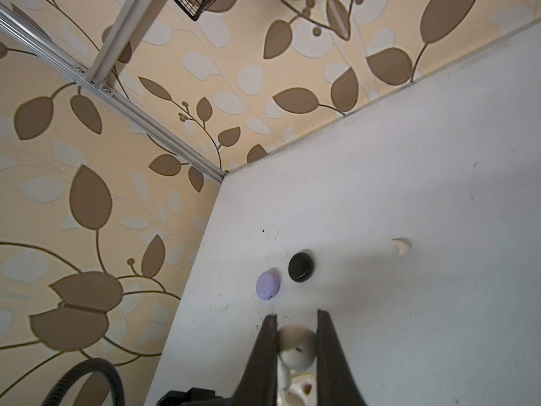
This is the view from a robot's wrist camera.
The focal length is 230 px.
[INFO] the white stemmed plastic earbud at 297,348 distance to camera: 0.10 m
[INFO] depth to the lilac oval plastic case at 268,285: 0.43 m
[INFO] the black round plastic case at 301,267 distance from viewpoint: 0.39 m
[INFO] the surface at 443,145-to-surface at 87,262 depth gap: 0.26 m
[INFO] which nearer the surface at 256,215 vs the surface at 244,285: the surface at 244,285
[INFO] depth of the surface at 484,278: 0.23 m
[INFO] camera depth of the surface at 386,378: 0.26 m
